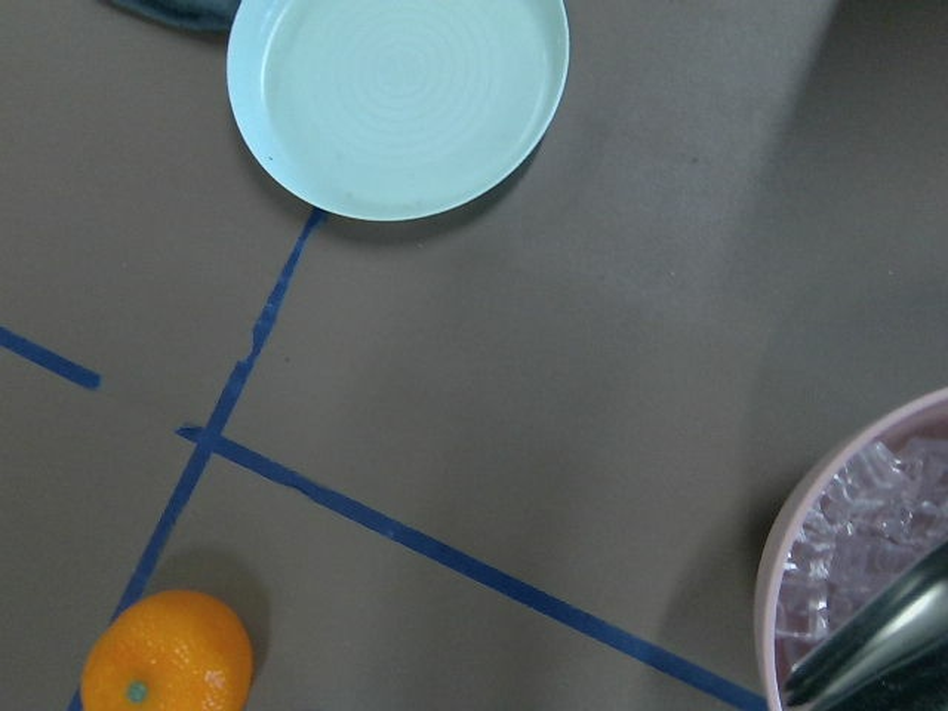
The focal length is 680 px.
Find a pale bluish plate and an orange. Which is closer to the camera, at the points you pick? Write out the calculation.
Pale bluish plate: pixel (387, 110), depth ≈ 38.1 cm
Orange: pixel (175, 652), depth ≈ 30.9 cm
Depths: 30.9 < 38.1
Answer: orange
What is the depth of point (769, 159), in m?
0.359
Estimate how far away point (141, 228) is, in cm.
39.0
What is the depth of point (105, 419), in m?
0.378
